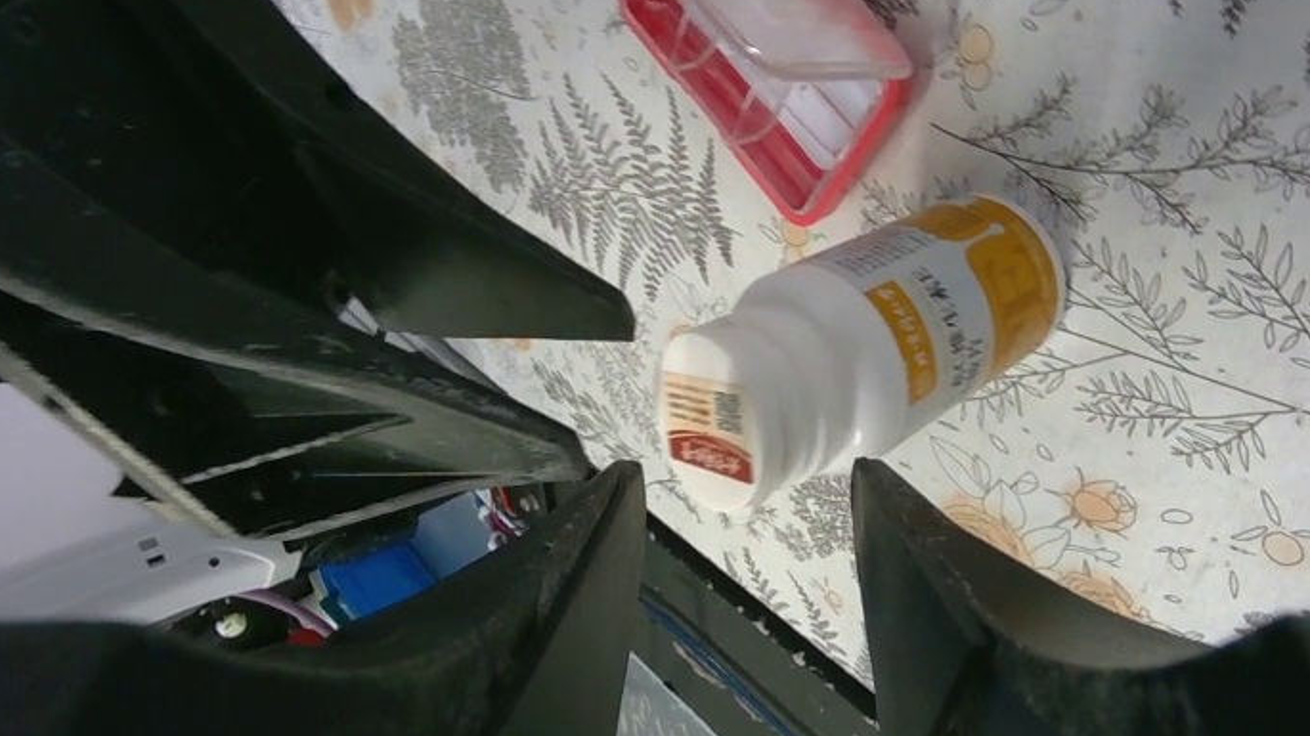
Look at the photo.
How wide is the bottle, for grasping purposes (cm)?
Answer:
~4.6 cm
